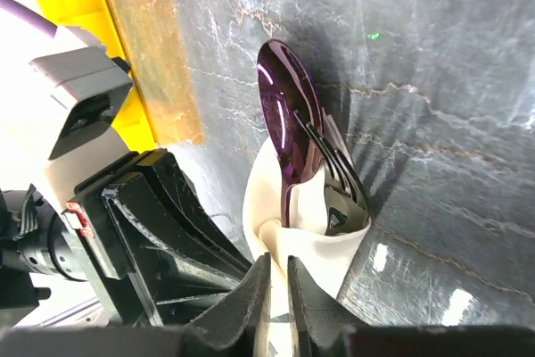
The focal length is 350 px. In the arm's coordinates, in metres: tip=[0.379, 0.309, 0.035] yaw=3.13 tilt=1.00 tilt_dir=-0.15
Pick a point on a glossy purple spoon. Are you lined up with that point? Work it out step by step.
Glossy purple spoon: at (286, 88)
Spot straight below the gripper: (326, 239)
Offset right in the image ~ -0.014 m
Offset up in the image ~ 0.069 m
Image right, in the arm's axes = (cos(yaw), sin(yaw)) = (cos(3.13), sin(3.13)) = (-1.000, 0.012)
Image up, in the arm's axes = (-sin(yaw), cos(yaw)) = (-0.012, -1.000)
Move = offset right * image right + offset up * image up = -0.014 * (-1.000, 0.012) + 0.069 * (-0.012, -1.000) = (0.013, -0.069) m
Target = tip + move = (0.379, 0.309) + (0.013, -0.069) = (0.392, 0.240) m
Length of the move = sqrt(0.013**2 + (-0.069)**2) = 0.070 m
Lined up (within 0.02 m)? 0.070 >= 0.02, so no
